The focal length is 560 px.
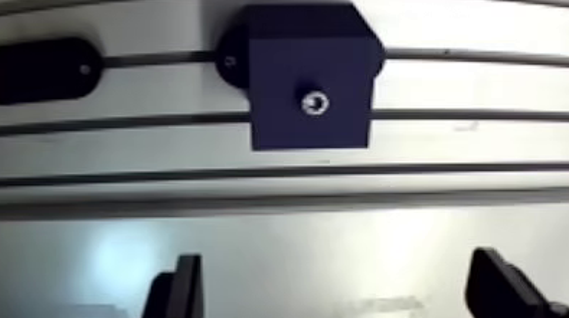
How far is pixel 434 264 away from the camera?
0.491 metres

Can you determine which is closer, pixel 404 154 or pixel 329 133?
pixel 329 133

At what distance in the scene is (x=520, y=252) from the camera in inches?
19.43

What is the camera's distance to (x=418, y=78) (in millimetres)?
404

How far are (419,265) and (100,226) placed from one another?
28.6cm

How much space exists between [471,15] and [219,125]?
20.6 centimetres

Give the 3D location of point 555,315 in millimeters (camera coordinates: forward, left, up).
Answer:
(124, -69, -38)

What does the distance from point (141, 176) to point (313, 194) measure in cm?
14.1

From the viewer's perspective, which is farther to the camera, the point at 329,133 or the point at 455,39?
the point at 455,39

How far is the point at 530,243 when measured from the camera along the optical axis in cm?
48.9

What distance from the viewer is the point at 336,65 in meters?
0.320

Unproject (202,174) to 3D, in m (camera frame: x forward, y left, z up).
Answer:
(0.440, 0.066, -0.013)

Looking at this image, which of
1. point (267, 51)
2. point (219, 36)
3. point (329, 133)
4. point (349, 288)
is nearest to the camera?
point (267, 51)

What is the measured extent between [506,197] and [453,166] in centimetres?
6.3

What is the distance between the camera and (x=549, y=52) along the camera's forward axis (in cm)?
39.6

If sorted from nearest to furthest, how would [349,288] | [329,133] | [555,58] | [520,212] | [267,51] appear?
[267,51] < [329,133] < [555,58] < [520,212] < [349,288]

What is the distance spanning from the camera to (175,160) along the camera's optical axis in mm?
428

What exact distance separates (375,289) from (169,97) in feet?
0.854

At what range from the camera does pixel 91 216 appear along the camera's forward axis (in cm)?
43.8

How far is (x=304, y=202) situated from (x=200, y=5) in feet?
0.596

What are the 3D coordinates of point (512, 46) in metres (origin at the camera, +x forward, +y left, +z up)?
(0.392, -0.174, 0.088)

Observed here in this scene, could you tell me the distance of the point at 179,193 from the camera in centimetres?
44.6

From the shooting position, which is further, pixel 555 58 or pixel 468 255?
pixel 468 255
